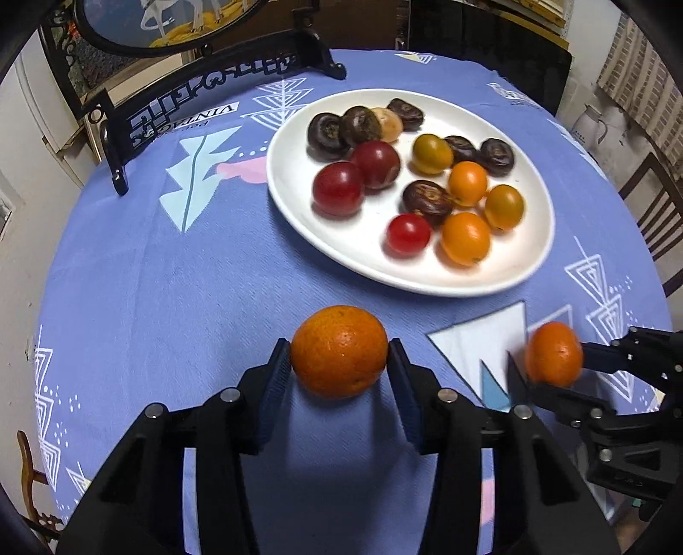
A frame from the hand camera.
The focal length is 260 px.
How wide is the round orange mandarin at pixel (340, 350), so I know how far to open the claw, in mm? 43 millimeters
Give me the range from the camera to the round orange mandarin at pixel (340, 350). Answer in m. 0.102 meters
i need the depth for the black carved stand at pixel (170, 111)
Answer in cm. 26.5 centimeters
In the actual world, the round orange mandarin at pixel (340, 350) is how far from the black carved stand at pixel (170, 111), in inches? 15.9 inches
